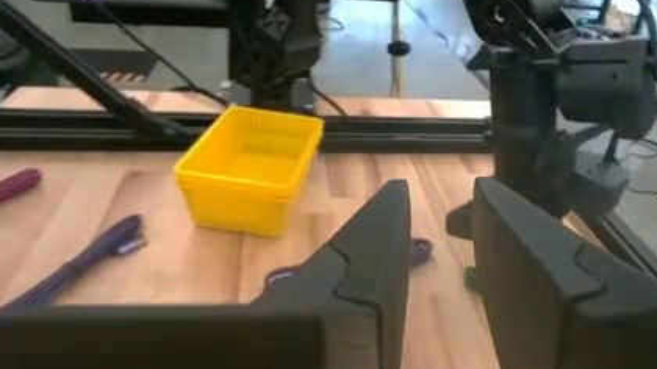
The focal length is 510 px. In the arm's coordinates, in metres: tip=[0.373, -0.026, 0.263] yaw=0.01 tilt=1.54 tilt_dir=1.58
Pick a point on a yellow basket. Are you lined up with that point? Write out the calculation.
Yellow basket: pixel (238, 202)
Going straight down, the gripper lands: below the picture
Offset right in the picture ≈ -0.134 m
Offset up in the picture ≈ 0.315 m
Picture right, in the arm's axes = (cos(yaw), sin(yaw)) = (cos(0.01), sin(0.01)) = (1.000, 0.010)
Picture up, in the arm's axes = (-sin(yaw), cos(yaw)) = (-0.010, 1.000)
Move = offset right × picture right + offset up × picture up = -0.134 × (1.000, 0.010) + 0.315 × (-0.010, 1.000) = (-0.137, 0.314) m
Goal = tip + move = (0.373, -0.026) + (-0.137, 0.314) = (0.236, 0.288) m
Length of the move = √((-0.137)² + 0.314²) = 0.343 m
Lined up (within 0.02 m)? 0.343 ≥ 0.02, so no
